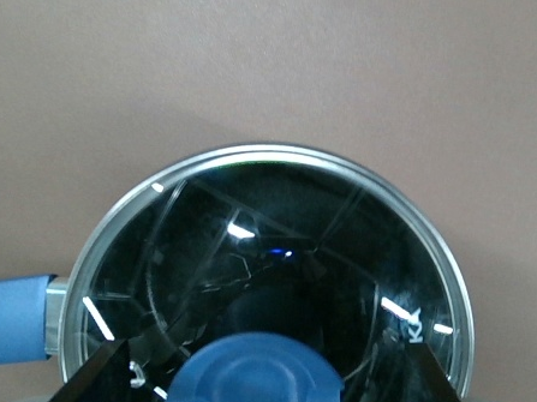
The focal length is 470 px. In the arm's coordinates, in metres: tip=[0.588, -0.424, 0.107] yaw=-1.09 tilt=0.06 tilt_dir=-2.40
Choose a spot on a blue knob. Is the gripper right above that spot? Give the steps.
Blue knob: pixel (258, 397)
Where the gripper would land: (268, 351)
Error right in the picture ≈ -0.002 m
Error up in the picture ≈ -0.002 m
Picture right, in the arm's axes = (cos(yaw), sin(yaw)) = (cos(-1.09), sin(-1.09)) = (0.462, -0.887)
Picture up, in the arm's axes = (-sin(yaw), cos(yaw)) = (0.887, 0.462)
Move = error right × picture right + error up × picture up = -0.002 × (0.462, -0.887) + (-0.002) × (0.887, 0.462) = (-0.003, 0.001) m
New position = tip + move = (0.588, -0.424) + (-0.003, 0.001) = (0.585, -0.423) m
Distance to move = √((-0.003)² + 0.001²) = 0.003 m
Lined up (within 0.02 m)? 0.003 < 0.02, so yes
